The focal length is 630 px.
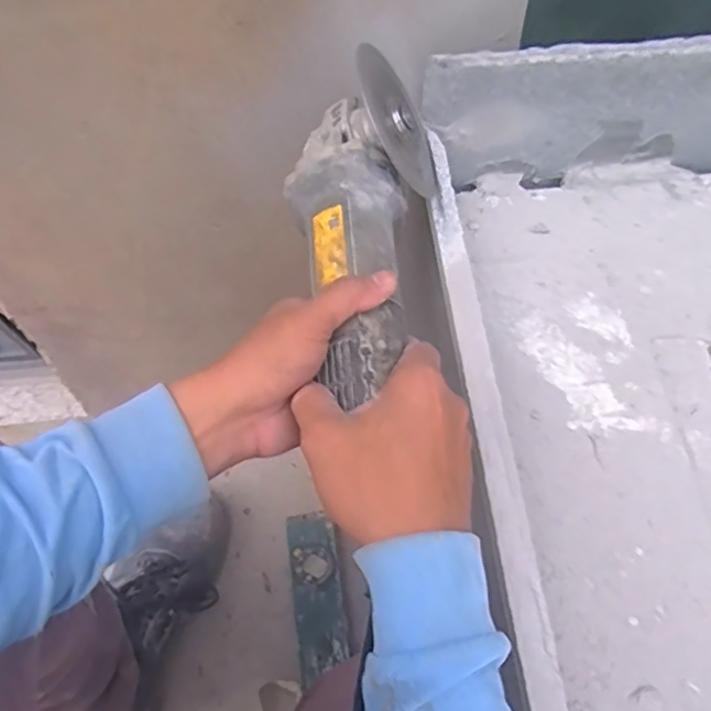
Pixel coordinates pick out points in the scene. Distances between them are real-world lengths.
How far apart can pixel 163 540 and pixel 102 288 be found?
29.1 cm

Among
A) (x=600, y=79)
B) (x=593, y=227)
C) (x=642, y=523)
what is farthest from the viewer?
(x=593, y=227)

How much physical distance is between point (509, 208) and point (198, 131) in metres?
0.275

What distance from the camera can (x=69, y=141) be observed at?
52.4 centimetres

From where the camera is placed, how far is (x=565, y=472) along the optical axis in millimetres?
418

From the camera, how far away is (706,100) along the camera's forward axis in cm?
47.8

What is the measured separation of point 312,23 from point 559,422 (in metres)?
0.349

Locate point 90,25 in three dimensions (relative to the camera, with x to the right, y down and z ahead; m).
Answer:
(-0.189, -0.235, 0.447)

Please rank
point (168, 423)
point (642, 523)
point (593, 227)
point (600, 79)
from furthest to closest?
point (593, 227), point (600, 79), point (642, 523), point (168, 423)

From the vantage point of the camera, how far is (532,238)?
0.500 m

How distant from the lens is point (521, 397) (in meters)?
0.441

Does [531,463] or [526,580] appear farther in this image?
[531,463]

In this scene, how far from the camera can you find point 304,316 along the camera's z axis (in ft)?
1.103

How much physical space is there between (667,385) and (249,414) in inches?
11.78

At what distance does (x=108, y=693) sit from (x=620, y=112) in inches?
25.43

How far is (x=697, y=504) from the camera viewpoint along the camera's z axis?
0.407 m

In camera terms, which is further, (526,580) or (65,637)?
(65,637)

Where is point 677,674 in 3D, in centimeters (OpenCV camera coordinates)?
(18.8, 18.6, 36.6)

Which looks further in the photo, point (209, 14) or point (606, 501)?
point (209, 14)

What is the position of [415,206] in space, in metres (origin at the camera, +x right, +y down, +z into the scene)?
(0.043, -0.106, 0.446)

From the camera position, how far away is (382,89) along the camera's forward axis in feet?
1.379

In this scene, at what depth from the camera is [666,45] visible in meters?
0.436

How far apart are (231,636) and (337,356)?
0.528 m
